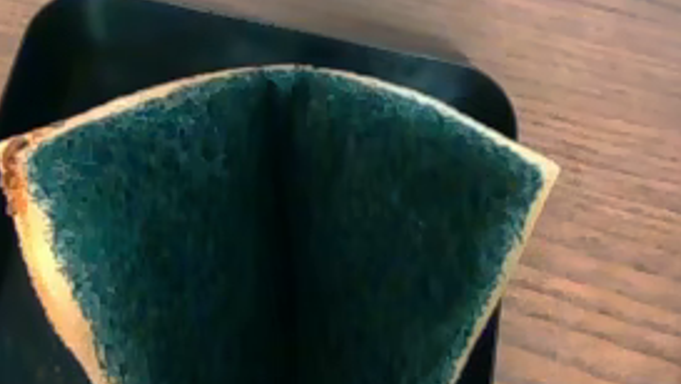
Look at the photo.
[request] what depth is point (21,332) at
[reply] The z-distance from the camera to point (21,332) is 29.5 centimeters.
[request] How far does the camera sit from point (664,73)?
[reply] The range from the camera to point (664,73) is 37.5 centimeters.
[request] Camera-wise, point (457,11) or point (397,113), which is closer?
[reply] For point (457,11) versus point (397,113), closer to the camera is point (397,113).
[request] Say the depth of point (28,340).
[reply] Point (28,340) has a depth from the camera of 29.4 centimeters.
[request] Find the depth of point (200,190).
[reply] The camera is separated from point (200,190) by 7.5 centimeters.
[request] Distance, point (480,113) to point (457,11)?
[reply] The distance separating point (480,113) and point (457,11) is roughly 6.2 centimeters.
